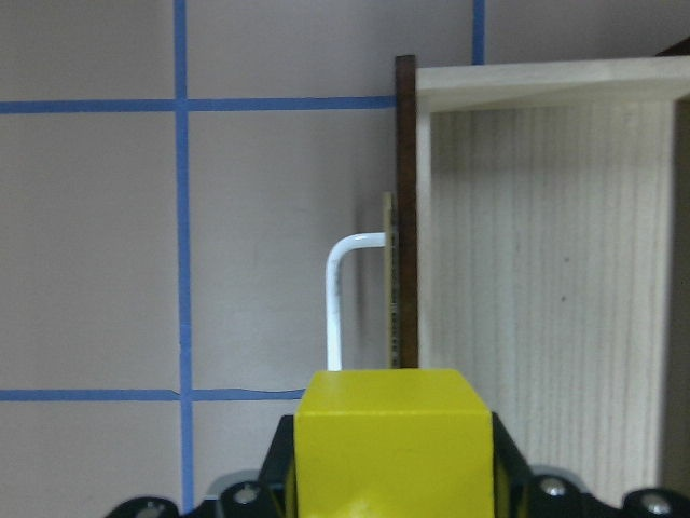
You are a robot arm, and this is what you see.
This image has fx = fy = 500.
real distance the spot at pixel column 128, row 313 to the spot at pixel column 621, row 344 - 36.5 centimeters
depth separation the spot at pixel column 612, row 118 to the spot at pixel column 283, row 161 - 12.5 centimeters
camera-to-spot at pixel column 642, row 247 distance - 28.9 centimeters
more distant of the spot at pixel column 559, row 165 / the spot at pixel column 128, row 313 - the spot at pixel column 128, row 313
